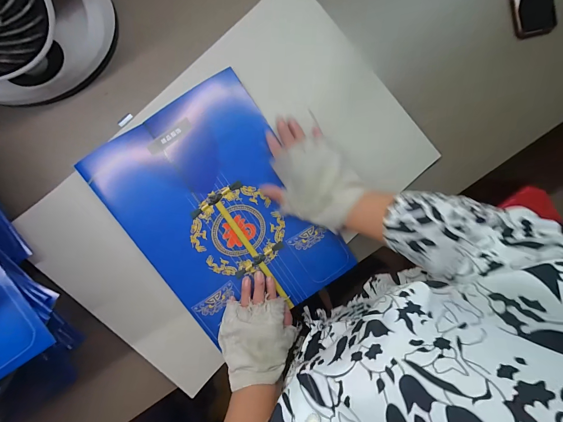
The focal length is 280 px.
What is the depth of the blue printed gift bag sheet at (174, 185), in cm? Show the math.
Opposite edges: (172, 101), (302, 302)
Real size: about 39.6 cm
Size in pixels = sqrt((302 - 172)^2 + (302 - 101)^2) = 239 px
Distance from the camera = focal length * real size / size in pixels = 280 * 39.6 / 239 = 46.4 cm
